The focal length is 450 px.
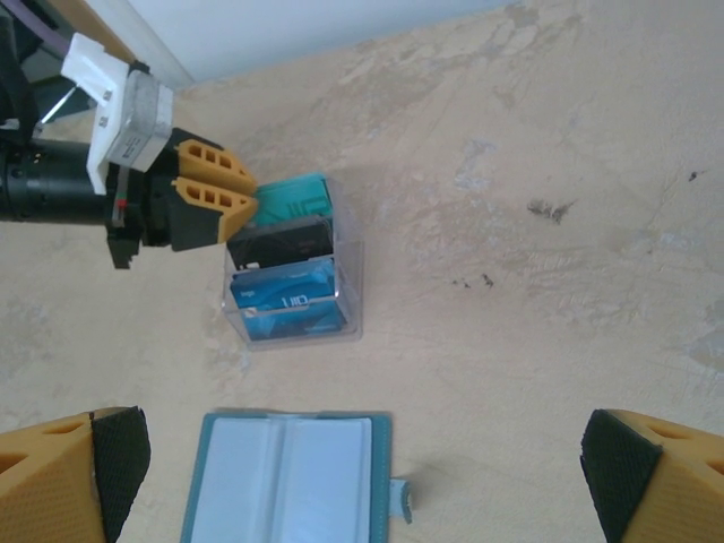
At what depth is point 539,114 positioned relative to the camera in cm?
39.5

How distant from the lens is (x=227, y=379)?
15.24 inches

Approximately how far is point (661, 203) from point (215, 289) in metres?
0.39

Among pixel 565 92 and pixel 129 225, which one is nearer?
pixel 129 225

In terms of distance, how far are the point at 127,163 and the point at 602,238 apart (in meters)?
0.33

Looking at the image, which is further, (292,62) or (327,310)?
(292,62)

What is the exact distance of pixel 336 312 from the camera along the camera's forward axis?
13.70 inches

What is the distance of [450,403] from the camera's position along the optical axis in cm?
31.0

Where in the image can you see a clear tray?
(354, 312)

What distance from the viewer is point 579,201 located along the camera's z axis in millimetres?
343

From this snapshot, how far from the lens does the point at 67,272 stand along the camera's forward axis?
54.7 centimetres

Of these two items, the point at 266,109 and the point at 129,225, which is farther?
the point at 266,109

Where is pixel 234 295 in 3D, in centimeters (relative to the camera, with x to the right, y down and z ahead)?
(-10.3, 2.2, 36.8)

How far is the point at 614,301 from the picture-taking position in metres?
0.30

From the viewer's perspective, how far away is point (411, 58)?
1.623 ft

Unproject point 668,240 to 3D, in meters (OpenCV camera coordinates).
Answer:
(0.214, -0.020, 0.306)

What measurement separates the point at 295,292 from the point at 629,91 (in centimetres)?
32.5

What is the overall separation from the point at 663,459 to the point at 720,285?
28.0 centimetres
